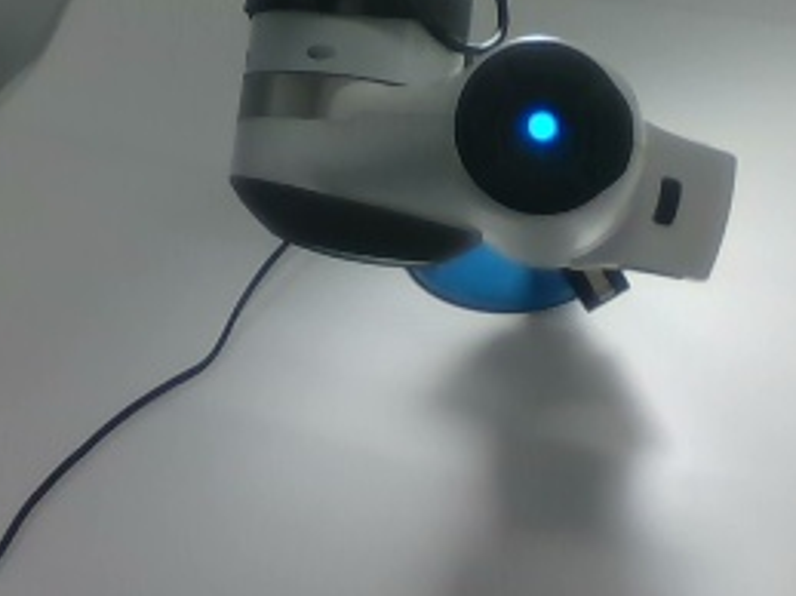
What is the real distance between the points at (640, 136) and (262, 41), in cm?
16.5
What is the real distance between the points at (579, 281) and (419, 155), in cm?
27.4
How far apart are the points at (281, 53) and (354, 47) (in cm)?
3.2
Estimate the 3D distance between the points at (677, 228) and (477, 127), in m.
0.18
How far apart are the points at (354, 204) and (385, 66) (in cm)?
5.9
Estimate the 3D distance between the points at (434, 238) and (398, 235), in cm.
1.5
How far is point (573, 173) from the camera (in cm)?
72.6
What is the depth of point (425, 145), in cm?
74.0
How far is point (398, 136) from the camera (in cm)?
74.8
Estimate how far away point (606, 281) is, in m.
0.98
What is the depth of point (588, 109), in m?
0.73
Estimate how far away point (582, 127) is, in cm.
72.9
